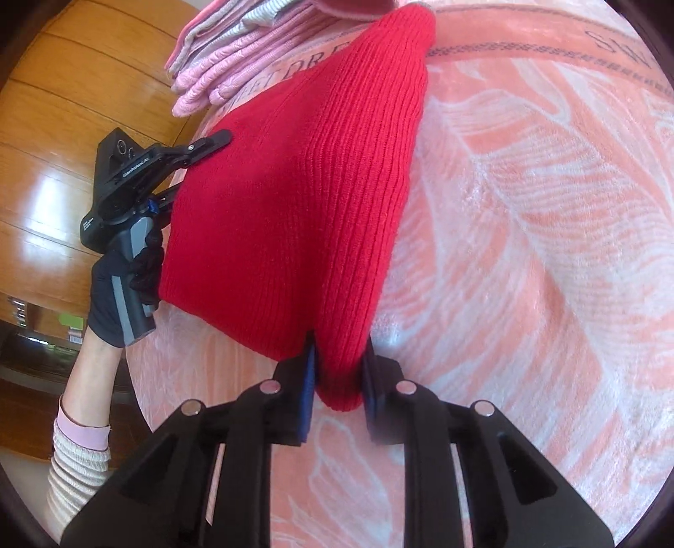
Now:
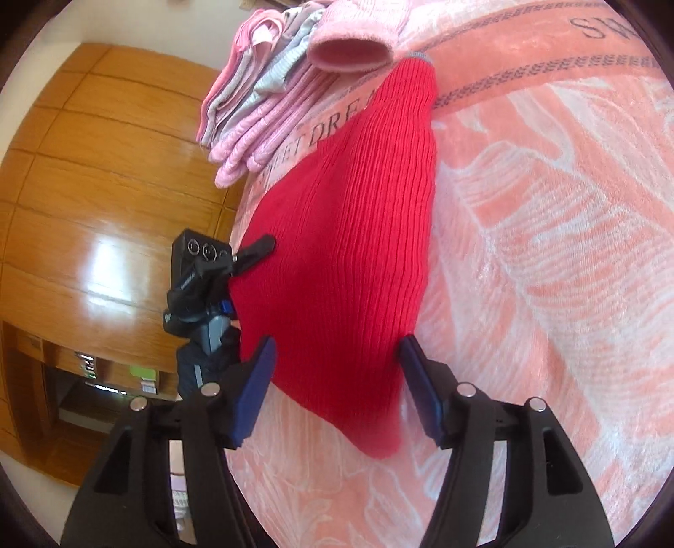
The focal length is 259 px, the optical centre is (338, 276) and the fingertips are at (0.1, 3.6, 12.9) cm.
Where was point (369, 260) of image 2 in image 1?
[352, 153]
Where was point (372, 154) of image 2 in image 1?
[367, 61]
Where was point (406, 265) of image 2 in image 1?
[393, 167]
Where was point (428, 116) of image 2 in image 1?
[427, 56]
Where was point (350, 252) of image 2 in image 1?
[331, 142]
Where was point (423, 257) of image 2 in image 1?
[408, 168]
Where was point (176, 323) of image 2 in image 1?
[97, 230]
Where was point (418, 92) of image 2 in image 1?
[419, 28]
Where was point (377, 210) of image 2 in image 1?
[366, 107]
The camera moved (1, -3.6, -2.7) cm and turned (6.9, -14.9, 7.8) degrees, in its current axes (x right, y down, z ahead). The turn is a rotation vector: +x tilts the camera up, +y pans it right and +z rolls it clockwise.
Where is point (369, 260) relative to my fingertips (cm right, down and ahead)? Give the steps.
In image 1: (352, 153)
Lens distortion: too large to triangulate
Estimated depth ≈ 13.5 cm
Right of the camera = (x − centre x) × depth / focal length = (369 − 338) × 13.5 / 259 = 1.6 cm
Down from the camera = (y − centre y) × depth / focal length = (260 − 276) × 13.5 / 259 = -0.8 cm
Offset = (right, down, depth) − fingertips = (1.6, -0.8, 13.5) − (0.1, 3.6, 12.9) = (1.5, -4.4, 0.6) cm
Between the fingers? no
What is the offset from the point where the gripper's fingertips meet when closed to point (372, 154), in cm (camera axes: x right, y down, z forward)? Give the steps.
In image 1: (367, 61)
Lens distortion: too large to triangulate
Estimated depth ≈ 14.2 cm
Right of the camera ≈ 2.0 cm
Down from the camera ≈ -7.3 cm
Offset = (right, down, depth) − fingertips = (2.0, -7.3, 14.2) − (0.1, 3.6, 12.9) = (1.9, -10.9, 1.3) cm
Between the fingers? no
